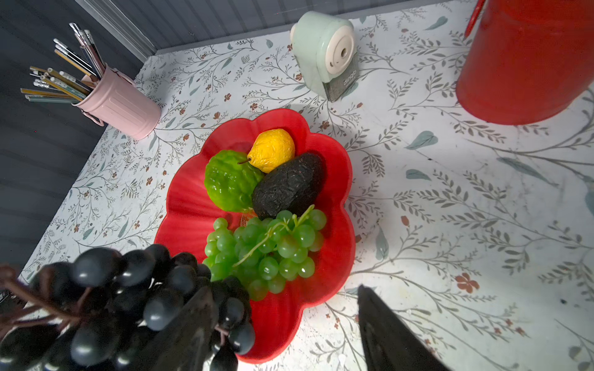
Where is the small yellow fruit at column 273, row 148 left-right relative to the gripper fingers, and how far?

Left 1.2 centimetres

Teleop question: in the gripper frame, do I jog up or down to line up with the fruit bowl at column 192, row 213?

Down

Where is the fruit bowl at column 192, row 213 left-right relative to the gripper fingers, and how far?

Left 12.7 centimetres

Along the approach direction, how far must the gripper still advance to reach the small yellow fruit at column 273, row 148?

16.4 centimetres

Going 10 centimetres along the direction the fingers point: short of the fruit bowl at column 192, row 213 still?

Yes

